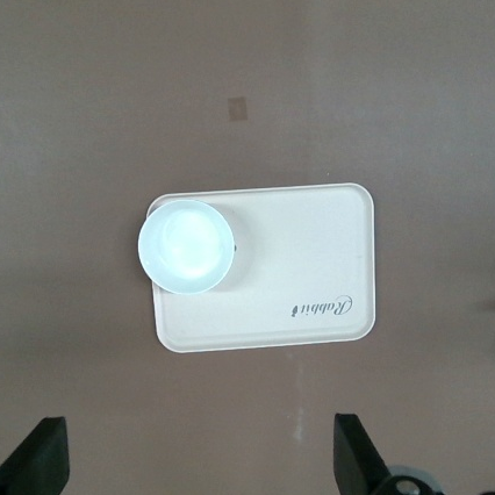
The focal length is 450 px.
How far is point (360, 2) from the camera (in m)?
0.576
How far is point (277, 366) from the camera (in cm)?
64.1
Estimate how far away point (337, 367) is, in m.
0.645
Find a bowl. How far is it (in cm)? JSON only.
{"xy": [185, 242], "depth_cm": 59.4}
